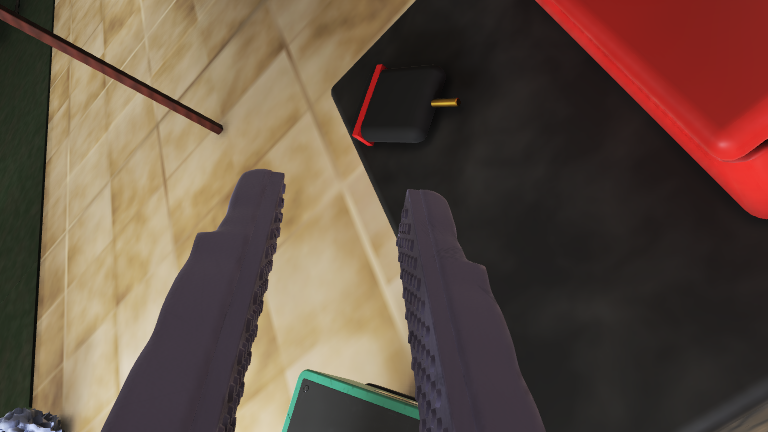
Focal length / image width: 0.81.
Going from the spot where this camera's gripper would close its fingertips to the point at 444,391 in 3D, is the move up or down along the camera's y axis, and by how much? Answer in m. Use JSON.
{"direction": "down", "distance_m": 0.029}

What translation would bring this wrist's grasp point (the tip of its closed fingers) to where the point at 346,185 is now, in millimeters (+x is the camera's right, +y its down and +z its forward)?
(-73, -66, 1227)

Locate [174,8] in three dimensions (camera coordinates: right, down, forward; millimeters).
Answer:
(-835, -827, 2479)

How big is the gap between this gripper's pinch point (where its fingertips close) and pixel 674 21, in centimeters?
17.0

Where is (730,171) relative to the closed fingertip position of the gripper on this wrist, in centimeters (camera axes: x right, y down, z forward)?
(14.8, -1.5, 7.8)

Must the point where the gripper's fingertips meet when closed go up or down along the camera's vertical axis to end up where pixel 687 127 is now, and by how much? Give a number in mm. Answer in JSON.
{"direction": "up", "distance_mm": 32}

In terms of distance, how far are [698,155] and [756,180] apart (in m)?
0.03

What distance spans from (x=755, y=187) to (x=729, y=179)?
0.01 metres

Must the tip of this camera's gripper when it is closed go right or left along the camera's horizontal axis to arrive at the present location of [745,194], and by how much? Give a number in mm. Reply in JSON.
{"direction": "right", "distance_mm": 163}

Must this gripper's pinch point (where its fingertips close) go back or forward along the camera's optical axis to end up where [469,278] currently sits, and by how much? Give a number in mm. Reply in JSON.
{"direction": "back", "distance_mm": 41}

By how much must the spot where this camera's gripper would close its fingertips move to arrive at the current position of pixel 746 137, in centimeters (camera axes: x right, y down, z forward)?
(14.0, -2.6, 5.3)

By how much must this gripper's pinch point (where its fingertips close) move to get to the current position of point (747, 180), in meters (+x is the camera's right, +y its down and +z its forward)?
(0.156, -0.012, 0.080)

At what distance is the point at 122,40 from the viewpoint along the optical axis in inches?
108.50

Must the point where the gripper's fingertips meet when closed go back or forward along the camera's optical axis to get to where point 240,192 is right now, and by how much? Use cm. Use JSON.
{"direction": "back", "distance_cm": 2.1}

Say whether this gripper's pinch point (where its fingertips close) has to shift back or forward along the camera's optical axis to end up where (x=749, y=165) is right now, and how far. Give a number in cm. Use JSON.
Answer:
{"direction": "forward", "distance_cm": 6.9}

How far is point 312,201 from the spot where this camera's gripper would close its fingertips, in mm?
1297

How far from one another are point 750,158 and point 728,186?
0.128 feet

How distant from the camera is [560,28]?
0.41 metres

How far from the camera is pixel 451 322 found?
4.40 inches

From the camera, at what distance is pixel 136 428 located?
0.258 ft
